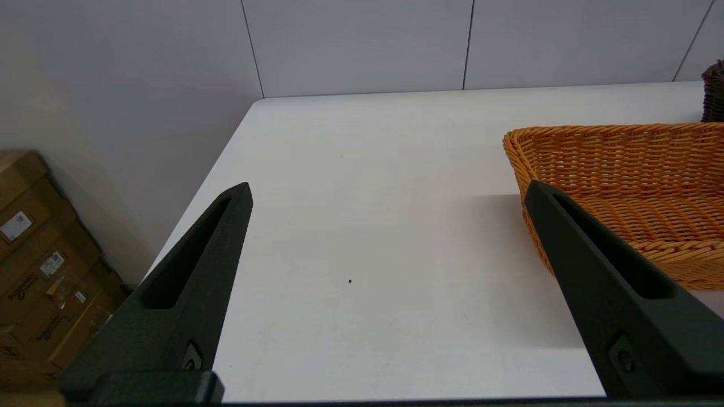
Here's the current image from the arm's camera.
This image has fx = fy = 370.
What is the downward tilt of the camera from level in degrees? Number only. 39
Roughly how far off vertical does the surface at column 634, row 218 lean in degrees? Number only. 88
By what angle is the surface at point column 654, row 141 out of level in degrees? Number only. 76
